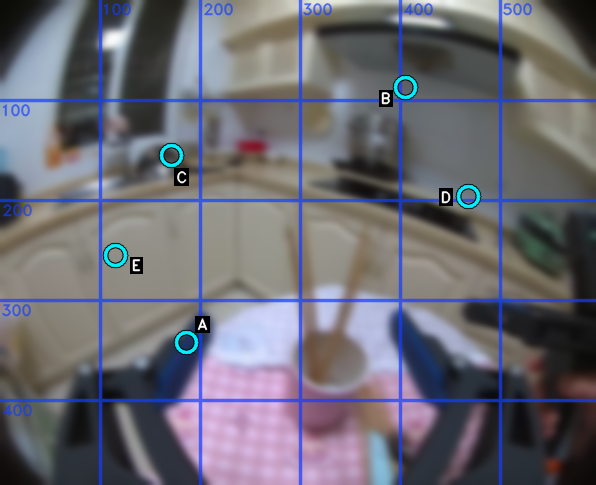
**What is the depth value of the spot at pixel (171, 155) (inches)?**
42.7 inches

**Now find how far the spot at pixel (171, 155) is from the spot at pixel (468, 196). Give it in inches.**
66.7 inches

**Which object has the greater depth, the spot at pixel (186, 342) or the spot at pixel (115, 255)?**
the spot at pixel (115, 255)

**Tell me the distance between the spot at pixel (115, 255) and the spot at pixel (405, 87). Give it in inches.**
67.8 inches

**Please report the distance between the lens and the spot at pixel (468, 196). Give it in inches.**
39.4 inches

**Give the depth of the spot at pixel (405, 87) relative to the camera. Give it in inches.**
38.7 inches

